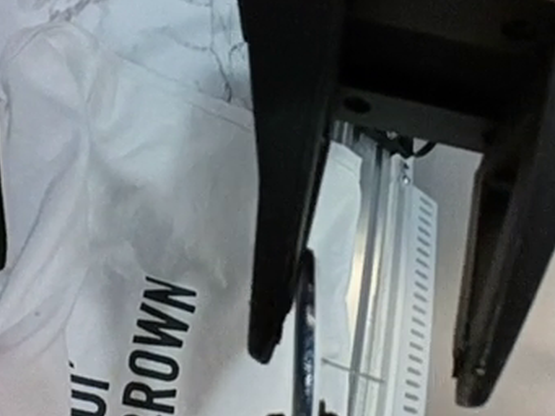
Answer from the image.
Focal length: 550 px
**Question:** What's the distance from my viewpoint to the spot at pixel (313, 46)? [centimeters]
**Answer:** approximately 10.0 cm

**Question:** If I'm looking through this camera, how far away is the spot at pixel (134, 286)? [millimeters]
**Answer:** approximately 283 mm

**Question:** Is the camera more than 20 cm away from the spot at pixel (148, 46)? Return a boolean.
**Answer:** true

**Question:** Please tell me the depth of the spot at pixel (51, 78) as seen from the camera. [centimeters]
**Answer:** approximately 25.6 cm

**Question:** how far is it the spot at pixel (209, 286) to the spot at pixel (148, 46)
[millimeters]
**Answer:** approximately 159 mm

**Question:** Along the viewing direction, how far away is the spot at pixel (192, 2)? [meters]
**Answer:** approximately 0.381 m

